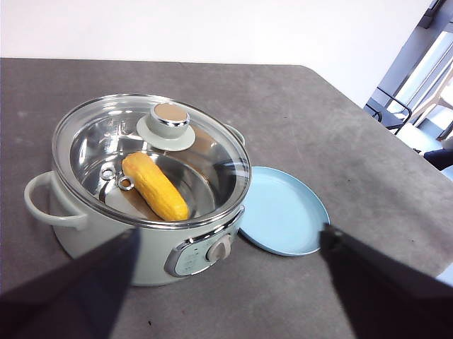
Cropping slivers off the image's upper edge, which object is lost sooner, the knob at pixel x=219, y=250 or the lid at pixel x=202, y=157?
A) the knob
B) the lid
B

A scanner reads this picture one horizontal line at a time, beginning with the top line. Which of the knob or the lid does it reach first?
A) the knob
B) the lid
B

